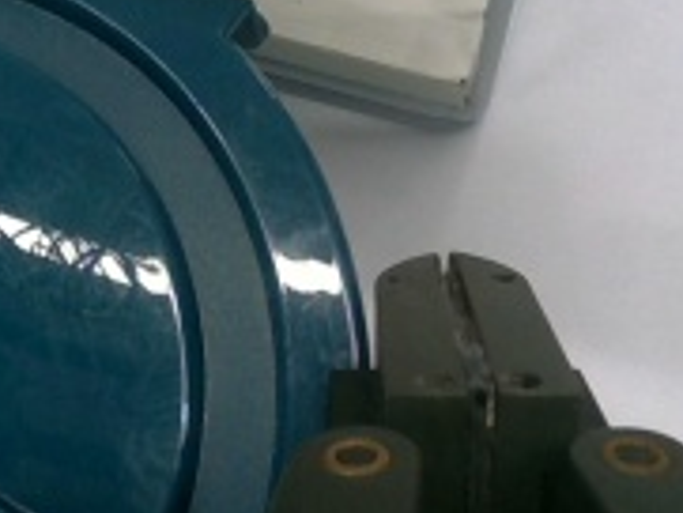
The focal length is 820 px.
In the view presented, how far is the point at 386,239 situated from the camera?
0.175m

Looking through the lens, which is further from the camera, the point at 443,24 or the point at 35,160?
the point at 443,24

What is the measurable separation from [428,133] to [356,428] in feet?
0.386

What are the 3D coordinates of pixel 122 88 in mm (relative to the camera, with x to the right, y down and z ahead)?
(-25, -19, 97)

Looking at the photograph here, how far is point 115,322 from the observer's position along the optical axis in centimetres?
9.0

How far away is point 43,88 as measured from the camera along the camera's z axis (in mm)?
96

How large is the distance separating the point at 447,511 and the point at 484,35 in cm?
11.7

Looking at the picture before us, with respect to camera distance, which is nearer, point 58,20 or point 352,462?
point 352,462

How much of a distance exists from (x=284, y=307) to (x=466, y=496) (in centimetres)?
2.9

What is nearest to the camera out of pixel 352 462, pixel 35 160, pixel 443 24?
pixel 352 462

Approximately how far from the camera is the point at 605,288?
0.557ft

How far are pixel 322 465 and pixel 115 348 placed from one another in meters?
0.032

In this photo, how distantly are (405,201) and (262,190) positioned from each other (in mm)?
87

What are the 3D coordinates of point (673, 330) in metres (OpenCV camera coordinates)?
(0.069, 0.015, 0.166)

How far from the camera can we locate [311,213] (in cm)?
9.4

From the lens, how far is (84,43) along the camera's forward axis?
0.321 ft

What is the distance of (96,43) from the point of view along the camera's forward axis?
0.322ft

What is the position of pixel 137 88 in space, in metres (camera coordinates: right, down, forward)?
(-0.023, -0.019, 0.097)

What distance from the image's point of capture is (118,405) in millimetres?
89

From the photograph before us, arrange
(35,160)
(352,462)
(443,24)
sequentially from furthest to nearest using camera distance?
(443,24)
(35,160)
(352,462)

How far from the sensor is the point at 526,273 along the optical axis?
171mm

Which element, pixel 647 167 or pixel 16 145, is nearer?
pixel 16 145

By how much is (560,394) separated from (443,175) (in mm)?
106
